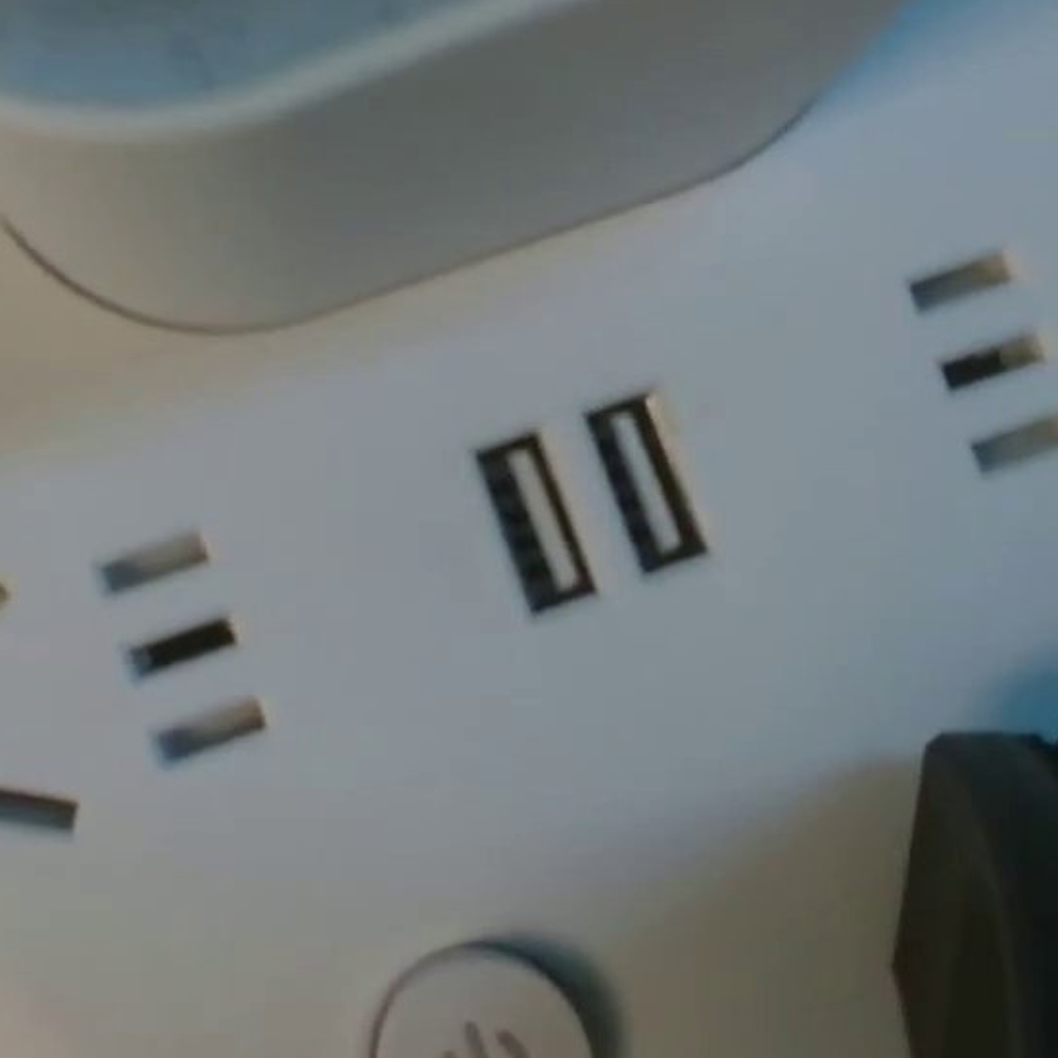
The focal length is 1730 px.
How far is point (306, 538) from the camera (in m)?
0.134
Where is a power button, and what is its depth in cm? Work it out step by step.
Position in the image: (477, 1020)
Opposite edges: (381, 1020), (580, 1020)
Span in the image = 580 - 381 = 199 px
True span ≈ 1.5 cm
Distance = focal length · true span / span in the image = 1730 · 1.5 / 199 = 13.0 cm
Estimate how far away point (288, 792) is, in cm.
13.2
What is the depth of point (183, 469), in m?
0.135
